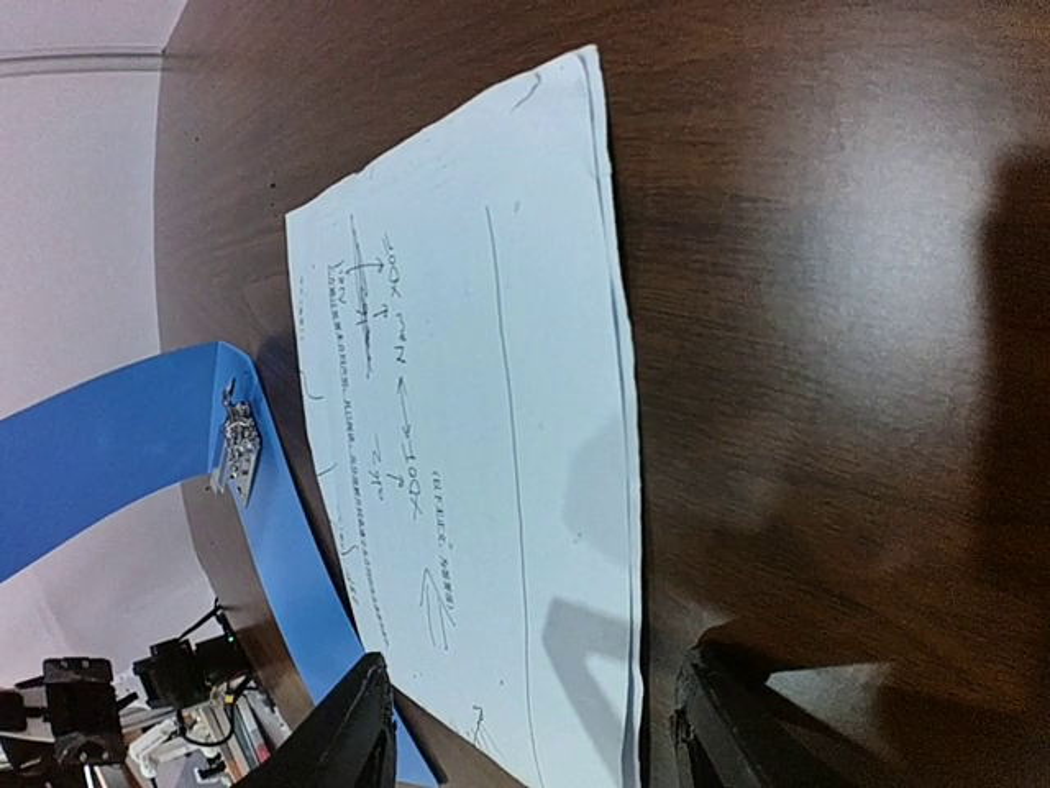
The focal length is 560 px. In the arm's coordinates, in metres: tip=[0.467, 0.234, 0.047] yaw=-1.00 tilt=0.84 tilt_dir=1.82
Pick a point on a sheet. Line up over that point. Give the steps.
Sheet: at (461, 304)
Where the gripper would land: (614, 629)
Error right in the picture: about -0.045 m
Error up in the picture: about 0.066 m
Picture right, in the arm's axes = (cos(yaw), sin(yaw)) = (cos(-1.00), sin(-1.00)) = (0.540, -0.841)
Picture up, in the arm's axes = (-sin(yaw), cos(yaw)) = (0.841, 0.540)
Move = error right * picture right + error up * picture up = -0.045 * (0.540, -0.841) + 0.066 * (0.841, 0.540) = (0.031, 0.073) m
Goal = tip + move = (0.467, 0.234) + (0.031, 0.073) = (0.498, 0.307) m
Distance to move = sqrt(0.031^2 + 0.073^2) = 0.079 m
Lined up before moving (within 0.02 m)? 0.079 >= 0.02, so no
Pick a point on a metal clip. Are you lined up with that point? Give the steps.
Metal clip: at (241, 442)
Where the gripper would land: (614, 629)
Error right in the picture: about -0.249 m
Error up in the picture: about -0.008 m (measured parallel to the ground, though from here the point appears above the landing spot)
Picture right, in the arm's axes = (cos(yaw), sin(yaw)) = (cos(-1.00), sin(-1.00)) = (0.540, -0.841)
Picture up, in the arm's axes = (-sin(yaw), cos(yaw)) = (0.841, 0.540)
Move = error right * picture right + error up * picture up = -0.249 * (0.540, -0.841) + (-0.008) * (0.841, 0.540) = (-0.141, 0.205) m
Goal = tip + move = (0.467, 0.234) + (-0.141, 0.205) = (0.326, 0.439) m
Distance to move = sqrt((-0.141)^2 + 0.205^2) = 0.249 m
Lined up (within 0.02 m)? 0.249 >= 0.02, so no
